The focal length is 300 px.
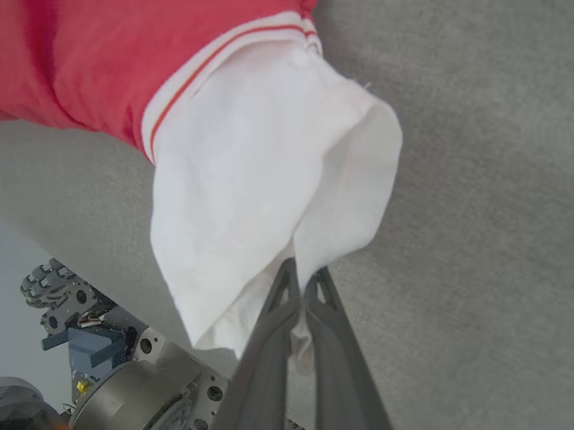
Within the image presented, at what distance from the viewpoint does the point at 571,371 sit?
12.5cm

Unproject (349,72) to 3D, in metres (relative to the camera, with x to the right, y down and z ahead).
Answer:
(0.029, -0.066, 0.134)

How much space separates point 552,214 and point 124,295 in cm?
26.4

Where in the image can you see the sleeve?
(249, 178)

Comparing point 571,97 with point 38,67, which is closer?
point 571,97

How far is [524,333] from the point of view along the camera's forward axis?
130mm

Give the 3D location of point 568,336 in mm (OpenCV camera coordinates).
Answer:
(126, 54, 124)

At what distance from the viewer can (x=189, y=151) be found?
0.10m

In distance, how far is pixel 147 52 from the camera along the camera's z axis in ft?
0.43

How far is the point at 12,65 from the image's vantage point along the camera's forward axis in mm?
163

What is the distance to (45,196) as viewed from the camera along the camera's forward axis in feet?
0.76

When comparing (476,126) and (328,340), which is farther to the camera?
(476,126)

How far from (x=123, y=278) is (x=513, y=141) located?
0.821 feet

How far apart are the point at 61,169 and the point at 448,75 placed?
9.95 inches

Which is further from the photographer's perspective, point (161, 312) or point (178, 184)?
point (161, 312)

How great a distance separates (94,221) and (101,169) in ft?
0.14

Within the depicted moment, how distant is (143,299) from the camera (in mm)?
217

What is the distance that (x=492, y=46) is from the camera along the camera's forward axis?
116 millimetres
